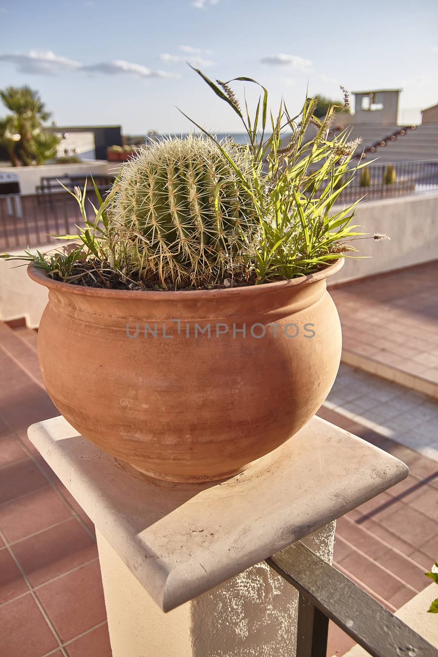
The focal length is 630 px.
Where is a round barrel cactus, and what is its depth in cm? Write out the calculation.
Location: (184, 210)
Edges: (178, 284), (191, 135)
Apparent span = sqrt((191 - 178)**2 + (284 - 135)**2) = 150 px
True span ~ 19.7 cm
Depth = focal length * true span / apparent span = 630 * 19.7 / 150 = 82.7 cm
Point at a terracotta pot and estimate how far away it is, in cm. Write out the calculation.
Location: (188, 370)
Edges: (44, 373), (338, 365)
Apparent span = sqrt((338 - 44)**2 + (373 - 365)**2) = 294 px
True span ~ 37.0 cm
Depth = focal length * true span / apparent span = 630 * 37.0 / 294 = 79.3 cm
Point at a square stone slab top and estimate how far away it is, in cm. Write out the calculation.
Location: (214, 511)
Edges: (88, 514), (407, 474)
Apparent span = sqrt((407 - 88)**2 + (514 - 474)**2) = 321 px
True span ~ 45.1 cm
Depth = focal length * true span / apparent span = 630 * 45.1 / 321 = 88.5 cm
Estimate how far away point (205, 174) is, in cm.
82.7
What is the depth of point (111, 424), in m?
0.80
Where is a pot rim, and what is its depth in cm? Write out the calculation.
Location: (180, 294)
Edges: (35, 281), (340, 268)
Apparent span = sqrt((340 - 35)**2 + (281 - 268)**2) = 305 px
True span ~ 37.9 cm
Depth = focal length * true span / apparent span = 630 * 37.9 / 305 = 78.3 cm
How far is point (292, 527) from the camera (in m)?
0.83
